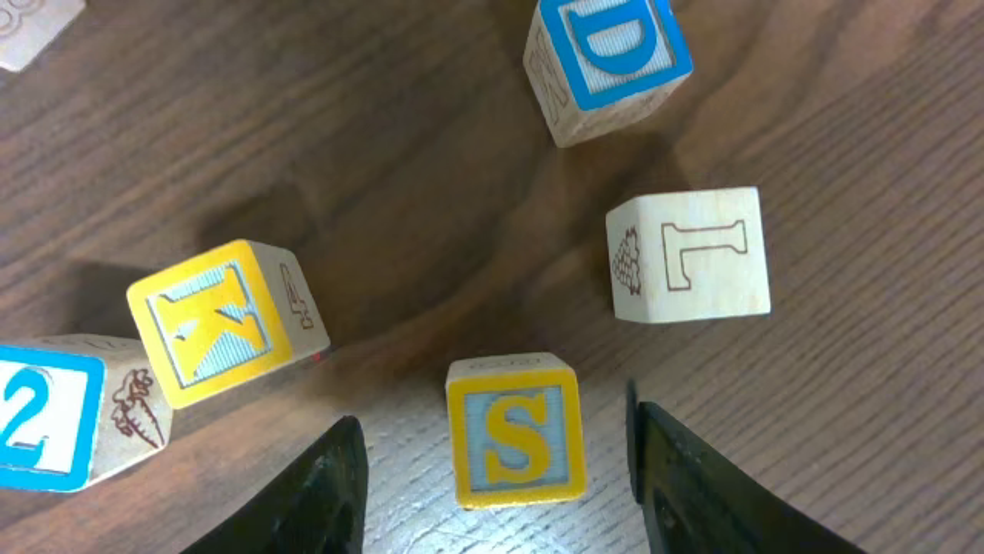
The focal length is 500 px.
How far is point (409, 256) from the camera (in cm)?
14.4
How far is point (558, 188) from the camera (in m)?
0.147
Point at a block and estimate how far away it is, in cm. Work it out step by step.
Pixel: (223, 310)
Opposite edges: (203, 254), (250, 379)
Size in the image = √((250 − 203)² + (379 − 254)²) = 134 px
True size ≈ 3.0 cm
Depth = focal length × true size ÷ size in the image = 500 × 3.0 ÷ 134 = 11.2 cm
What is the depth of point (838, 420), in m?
0.148
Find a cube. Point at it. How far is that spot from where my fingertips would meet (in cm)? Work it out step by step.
Where the fingertips would meet: at (486, 458), depth ≈ 9.5 cm
Cube: at (684, 236), depth ≈ 11.7 cm
Forward = object depth − fingertip depth = 11.7 − 9.5 = 2.2 cm
Right of the fingertips ≈ 4.7 cm
Down from the fingertips ≈ -4.4 cm
Total distance = √(forward² + right² + down²) = √(2.2² + 4.7² + (-4.4)²) = 6.8 cm
